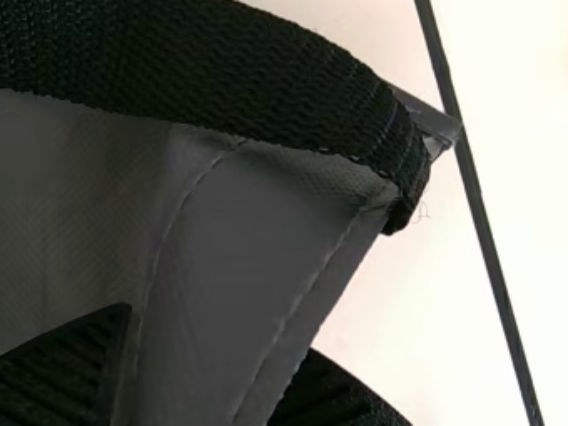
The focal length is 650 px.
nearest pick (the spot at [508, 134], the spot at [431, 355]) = The spot at [431, 355]
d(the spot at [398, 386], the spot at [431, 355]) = 4 cm
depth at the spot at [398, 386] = 46 cm
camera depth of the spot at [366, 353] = 45 cm
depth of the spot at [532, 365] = 54 cm
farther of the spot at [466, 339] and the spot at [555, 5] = The spot at [555, 5]
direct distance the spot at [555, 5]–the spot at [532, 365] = 34 cm
